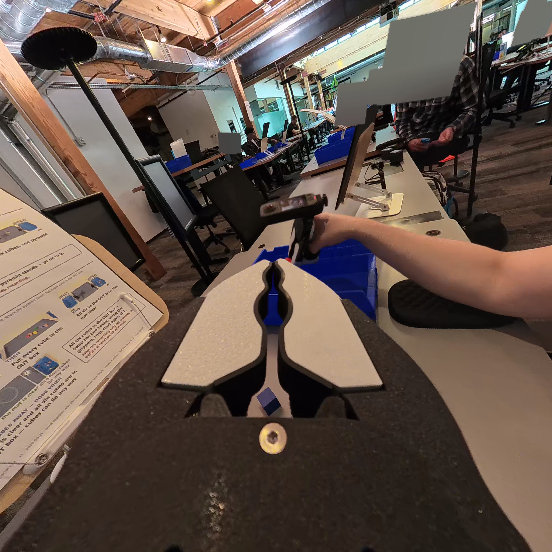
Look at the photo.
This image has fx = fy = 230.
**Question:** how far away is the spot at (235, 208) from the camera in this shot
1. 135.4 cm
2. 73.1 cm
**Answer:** 1

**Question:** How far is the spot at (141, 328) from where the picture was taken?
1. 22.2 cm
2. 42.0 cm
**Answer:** 2

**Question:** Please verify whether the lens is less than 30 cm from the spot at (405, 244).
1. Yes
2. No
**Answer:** 2

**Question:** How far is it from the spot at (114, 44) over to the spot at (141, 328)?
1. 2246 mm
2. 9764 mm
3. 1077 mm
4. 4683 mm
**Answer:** 4

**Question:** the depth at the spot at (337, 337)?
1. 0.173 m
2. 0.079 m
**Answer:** 2

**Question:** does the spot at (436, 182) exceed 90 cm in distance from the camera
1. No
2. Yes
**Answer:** 2

